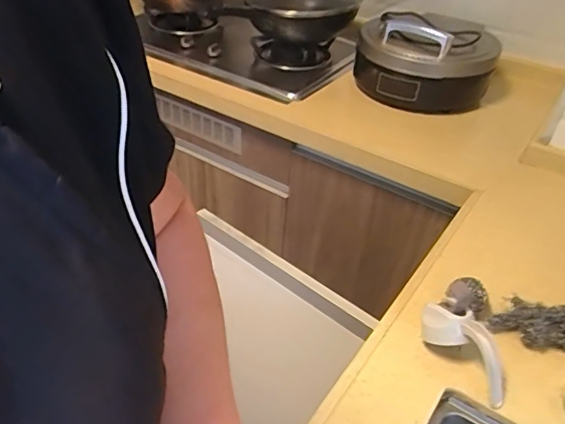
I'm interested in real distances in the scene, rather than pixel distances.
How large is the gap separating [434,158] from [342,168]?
19.5 cm

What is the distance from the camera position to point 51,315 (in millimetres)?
151

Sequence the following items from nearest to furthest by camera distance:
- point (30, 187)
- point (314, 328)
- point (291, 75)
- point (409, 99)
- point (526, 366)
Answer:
point (30, 187)
point (526, 366)
point (314, 328)
point (409, 99)
point (291, 75)

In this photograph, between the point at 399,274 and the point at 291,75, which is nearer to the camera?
the point at 399,274

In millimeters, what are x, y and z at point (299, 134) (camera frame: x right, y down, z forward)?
(36, -169, 1100)

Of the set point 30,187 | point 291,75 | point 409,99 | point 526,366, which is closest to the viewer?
point 30,187

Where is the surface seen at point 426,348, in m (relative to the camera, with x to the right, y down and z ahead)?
(0.185, 0.176, 0.642)

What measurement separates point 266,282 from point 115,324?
0.681 m

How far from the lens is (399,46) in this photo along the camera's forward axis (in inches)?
44.55

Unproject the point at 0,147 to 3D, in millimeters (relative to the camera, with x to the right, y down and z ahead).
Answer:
(-83, -19, 140)

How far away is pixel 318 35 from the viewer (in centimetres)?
124.7

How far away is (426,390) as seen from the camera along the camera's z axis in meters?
0.596

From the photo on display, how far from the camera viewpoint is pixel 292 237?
1.309m

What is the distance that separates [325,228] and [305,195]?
97 millimetres

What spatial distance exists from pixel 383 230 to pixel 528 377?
20.81 inches

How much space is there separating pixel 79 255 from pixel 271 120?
1.028 metres

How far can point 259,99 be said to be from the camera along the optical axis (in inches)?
47.13

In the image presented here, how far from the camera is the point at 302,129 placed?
1092 millimetres

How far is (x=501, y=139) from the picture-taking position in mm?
1126

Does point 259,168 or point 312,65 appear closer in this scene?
point 259,168

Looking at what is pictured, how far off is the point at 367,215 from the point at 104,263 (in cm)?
100.7

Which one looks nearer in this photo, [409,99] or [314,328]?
[314,328]

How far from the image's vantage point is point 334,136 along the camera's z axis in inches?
41.64
